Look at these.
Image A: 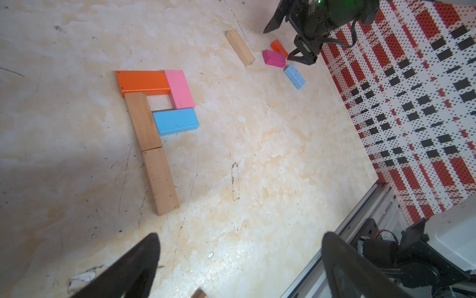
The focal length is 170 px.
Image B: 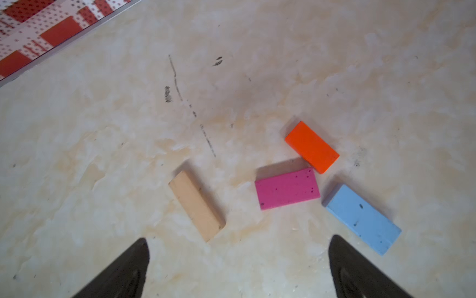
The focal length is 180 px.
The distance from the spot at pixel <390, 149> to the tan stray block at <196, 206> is 20.9 cm.
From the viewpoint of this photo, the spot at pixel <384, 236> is 17.1 cm away.
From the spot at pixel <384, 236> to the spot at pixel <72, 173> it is 37.6 cm.
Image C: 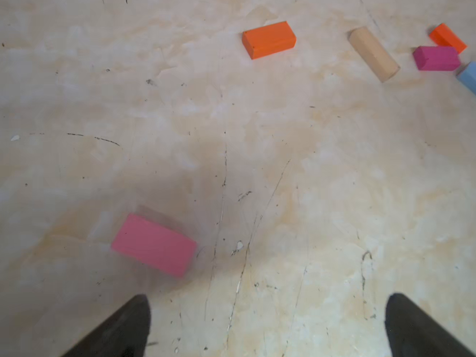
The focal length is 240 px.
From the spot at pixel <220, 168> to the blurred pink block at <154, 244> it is 8.8 cm.
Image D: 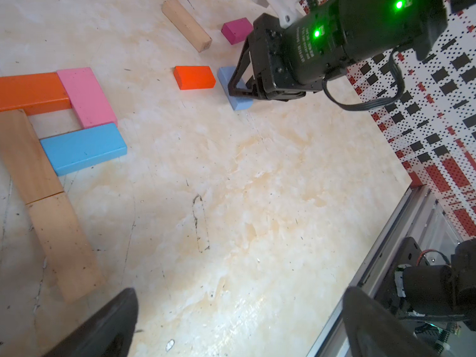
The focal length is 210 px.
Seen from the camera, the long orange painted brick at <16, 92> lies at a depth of 17.8 cm.
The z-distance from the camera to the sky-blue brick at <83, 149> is 18.6 cm.
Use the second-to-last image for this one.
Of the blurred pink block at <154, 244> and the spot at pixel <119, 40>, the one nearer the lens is the blurred pink block at <154, 244>.
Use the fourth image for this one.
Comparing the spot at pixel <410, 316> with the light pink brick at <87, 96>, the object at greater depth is the spot at pixel <410, 316>.
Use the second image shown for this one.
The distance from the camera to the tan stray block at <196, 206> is 20.3 cm.
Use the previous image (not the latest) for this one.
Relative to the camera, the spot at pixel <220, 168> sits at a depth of 24.9 cm.
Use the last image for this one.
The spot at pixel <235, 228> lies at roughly 24.2 cm from the camera.
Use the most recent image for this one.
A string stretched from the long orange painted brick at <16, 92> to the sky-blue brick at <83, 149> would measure 6.6 cm.
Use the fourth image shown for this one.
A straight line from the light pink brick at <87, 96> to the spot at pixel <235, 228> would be 19.3 cm long.
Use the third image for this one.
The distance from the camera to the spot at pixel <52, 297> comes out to 20.9 cm.
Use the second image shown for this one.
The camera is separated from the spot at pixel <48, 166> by 25.9 cm.
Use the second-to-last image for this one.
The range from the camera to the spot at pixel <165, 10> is 30.4 cm.
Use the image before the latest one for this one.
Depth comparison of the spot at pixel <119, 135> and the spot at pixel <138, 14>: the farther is the spot at pixel <138, 14>.
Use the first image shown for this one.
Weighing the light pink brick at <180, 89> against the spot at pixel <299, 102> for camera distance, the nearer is the light pink brick at <180, 89>.
